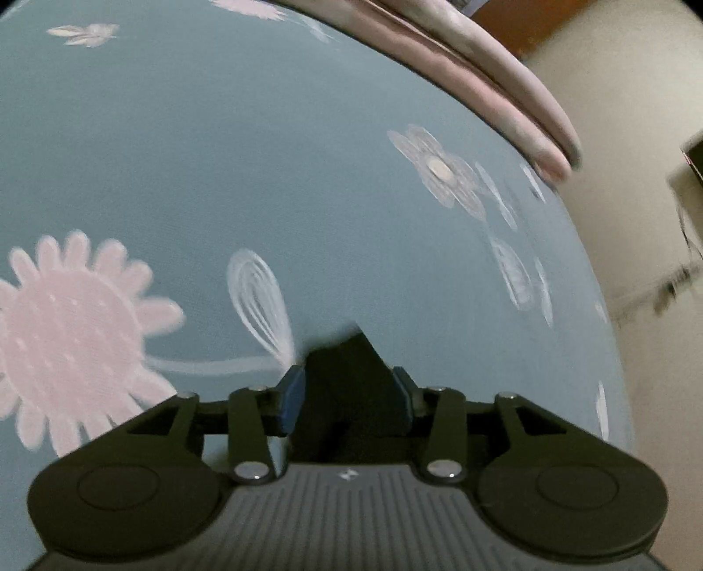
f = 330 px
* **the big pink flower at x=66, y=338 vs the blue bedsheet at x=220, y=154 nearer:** the big pink flower
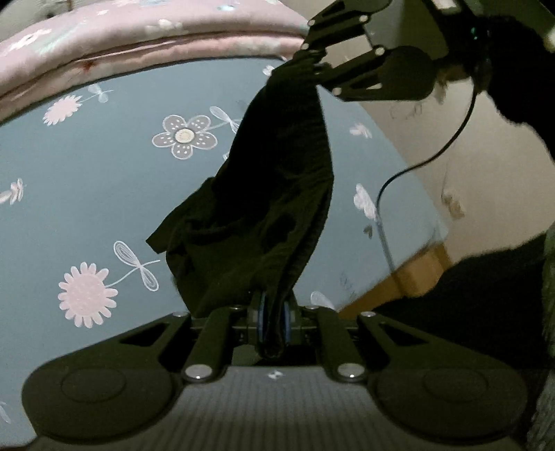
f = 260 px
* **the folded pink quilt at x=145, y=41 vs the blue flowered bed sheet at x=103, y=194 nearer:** the blue flowered bed sheet
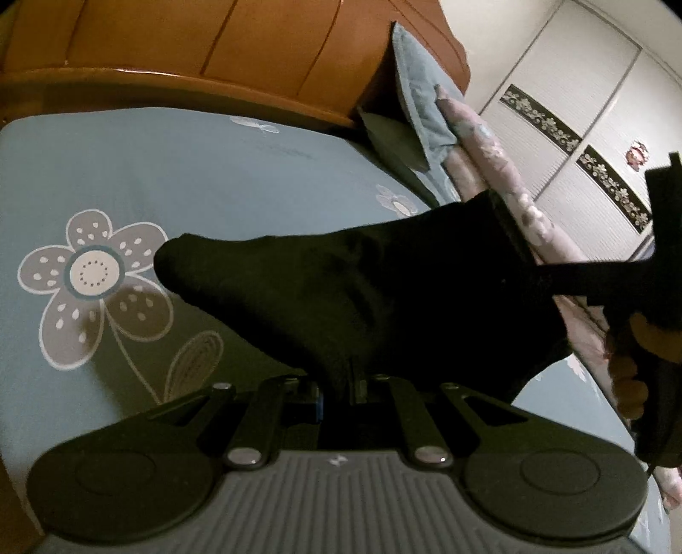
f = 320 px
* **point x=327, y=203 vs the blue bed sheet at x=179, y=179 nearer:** the blue bed sheet at x=179, y=179
